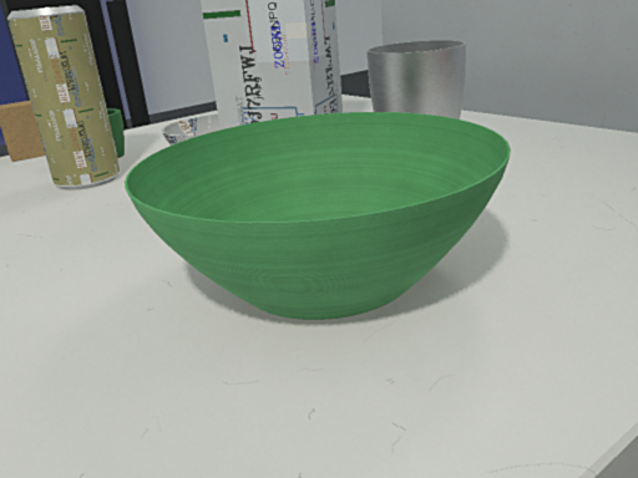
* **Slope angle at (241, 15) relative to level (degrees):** 90
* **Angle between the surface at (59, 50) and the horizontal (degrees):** 90
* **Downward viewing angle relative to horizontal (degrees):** 23
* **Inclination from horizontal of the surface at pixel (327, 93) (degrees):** 90
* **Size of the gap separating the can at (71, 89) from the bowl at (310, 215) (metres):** 0.172
